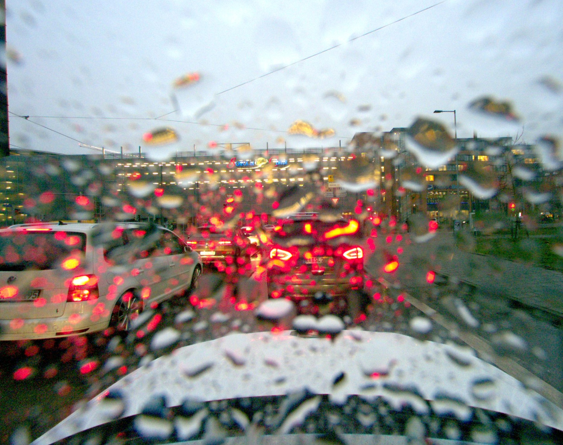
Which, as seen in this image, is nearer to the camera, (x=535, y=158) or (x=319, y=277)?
(x=319, y=277)

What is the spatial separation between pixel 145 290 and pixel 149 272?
0.31 m

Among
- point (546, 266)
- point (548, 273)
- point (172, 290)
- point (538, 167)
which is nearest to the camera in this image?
point (172, 290)

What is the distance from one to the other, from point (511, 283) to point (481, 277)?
0.78m

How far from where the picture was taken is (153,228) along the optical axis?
539 cm

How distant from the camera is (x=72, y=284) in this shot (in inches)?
145

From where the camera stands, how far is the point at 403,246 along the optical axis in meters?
14.5

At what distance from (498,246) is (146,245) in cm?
1479

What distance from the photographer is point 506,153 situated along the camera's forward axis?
46.0ft

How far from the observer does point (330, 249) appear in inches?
189

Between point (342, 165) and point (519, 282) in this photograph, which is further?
point (342, 165)

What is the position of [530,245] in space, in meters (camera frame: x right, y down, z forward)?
(11.68, 1.05, 12.07)

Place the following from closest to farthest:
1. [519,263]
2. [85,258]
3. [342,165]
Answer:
[85,258]
[519,263]
[342,165]

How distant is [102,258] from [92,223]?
1.87ft

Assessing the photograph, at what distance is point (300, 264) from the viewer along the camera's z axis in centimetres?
485

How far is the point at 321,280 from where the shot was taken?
4728mm

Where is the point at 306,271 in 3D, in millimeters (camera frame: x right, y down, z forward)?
(456, 819, 4781)

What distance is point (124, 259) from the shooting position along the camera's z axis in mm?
4231

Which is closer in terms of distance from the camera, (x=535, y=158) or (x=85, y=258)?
(x=85, y=258)

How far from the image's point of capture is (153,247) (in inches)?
209

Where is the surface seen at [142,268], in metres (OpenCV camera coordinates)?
(-2.14, 0.70, 4.64)

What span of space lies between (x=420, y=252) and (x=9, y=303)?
485 inches

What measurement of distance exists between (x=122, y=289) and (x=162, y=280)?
109 cm
